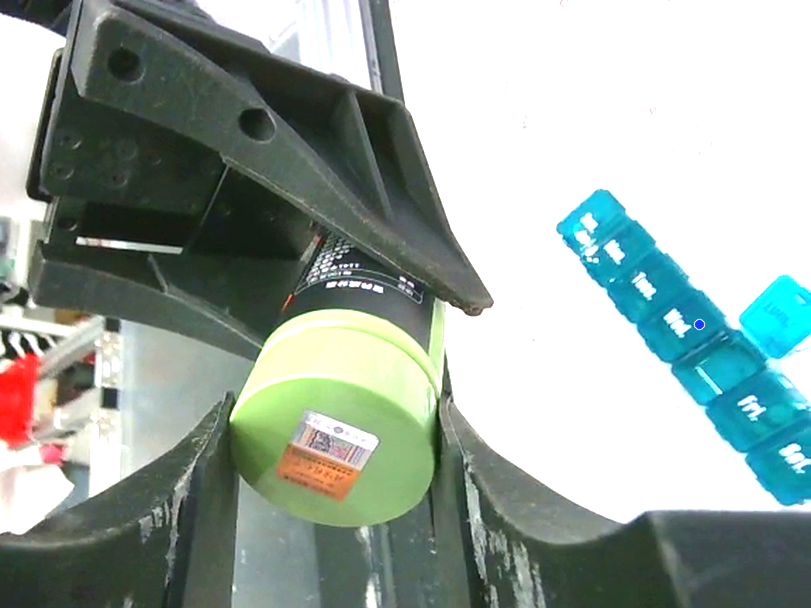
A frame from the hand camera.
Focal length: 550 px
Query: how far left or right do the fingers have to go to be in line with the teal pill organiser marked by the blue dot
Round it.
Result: It comes to 7 inches to the right.
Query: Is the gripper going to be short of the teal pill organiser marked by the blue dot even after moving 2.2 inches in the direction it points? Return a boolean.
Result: true
